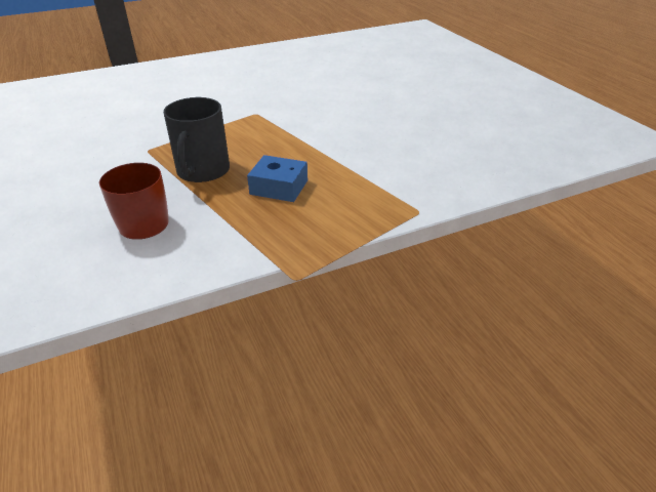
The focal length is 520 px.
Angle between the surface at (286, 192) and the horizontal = 90 degrees
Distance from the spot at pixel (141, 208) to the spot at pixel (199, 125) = 16 centimetres
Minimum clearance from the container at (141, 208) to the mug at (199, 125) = 5 centimetres
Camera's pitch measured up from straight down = 51 degrees
